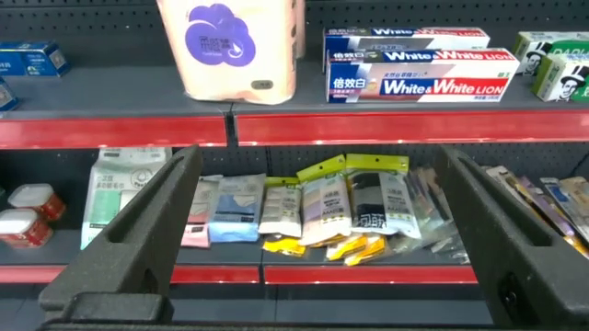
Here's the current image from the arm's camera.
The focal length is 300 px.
is the surface at x=269, y=237 more distant from the lens than the surface at x=364, y=131
Reply YES or NO.
Answer:
YES
How far away from the viewer does the surface at x=437, y=82 sit, in centimeters? Leave out the unit.
Answer:
36.9
Range to the surface at x=31, y=257, in centimeters? Leave out the unit.
Answer:
71.1
distance from camera to the surface at x=344, y=302, in centimeters? Leave out the unit.
Answer:
95.4
What depth would a depth sensor at the camera report for the surface at x=553, y=72, in centimeters? Leave out the unit.
Answer:
36.4
what is distance of the surface at x=194, y=139 to the camera
[centimeters] Leave out the unit.
Answer:
39.9
How distant is the surface at x=364, y=131 from the surface at x=553, y=72, in centimeters? Leave out the unit.
Answer:
23.6
From the surface at x=31, y=257, how far is the surface at x=437, y=82, in centimeters? Leave out the unit.
Answer:
91.8
